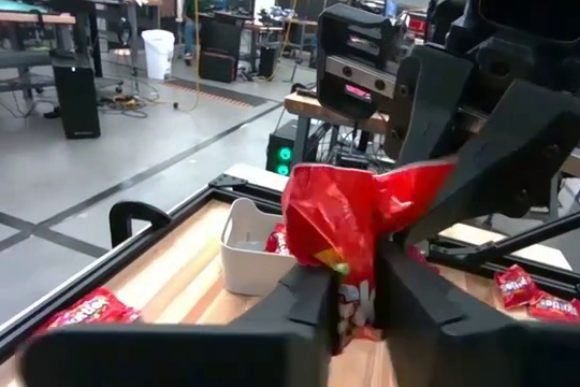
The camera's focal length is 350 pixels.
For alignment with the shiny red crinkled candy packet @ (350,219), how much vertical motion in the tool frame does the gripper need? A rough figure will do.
18 mm up

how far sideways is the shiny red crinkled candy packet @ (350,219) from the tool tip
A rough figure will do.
4 mm left

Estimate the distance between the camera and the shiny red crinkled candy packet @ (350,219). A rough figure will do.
91 mm

